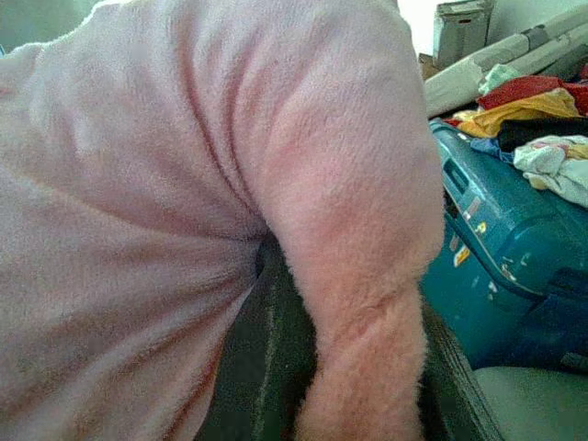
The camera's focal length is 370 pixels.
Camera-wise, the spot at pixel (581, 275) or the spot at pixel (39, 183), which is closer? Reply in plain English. That would be the spot at pixel (39, 183).
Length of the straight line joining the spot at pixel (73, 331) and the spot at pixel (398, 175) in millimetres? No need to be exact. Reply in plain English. It's about 74 millimeters.
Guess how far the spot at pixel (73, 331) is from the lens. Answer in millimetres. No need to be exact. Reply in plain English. The depth is 81 millimeters.
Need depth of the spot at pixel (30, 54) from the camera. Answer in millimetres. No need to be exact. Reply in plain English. Its depth is about 124 millimeters.
